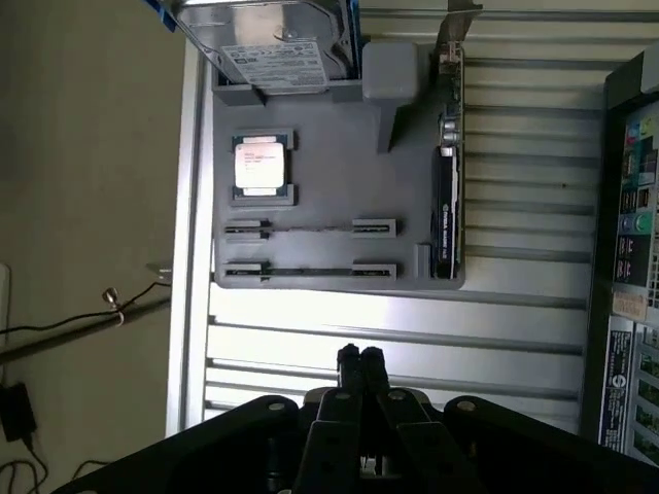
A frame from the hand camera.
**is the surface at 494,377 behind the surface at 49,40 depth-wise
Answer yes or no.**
No.

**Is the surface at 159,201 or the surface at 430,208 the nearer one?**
surface at 430,208

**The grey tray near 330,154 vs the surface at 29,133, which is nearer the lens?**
grey tray near 330,154

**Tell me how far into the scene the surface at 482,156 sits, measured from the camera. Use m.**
0.340

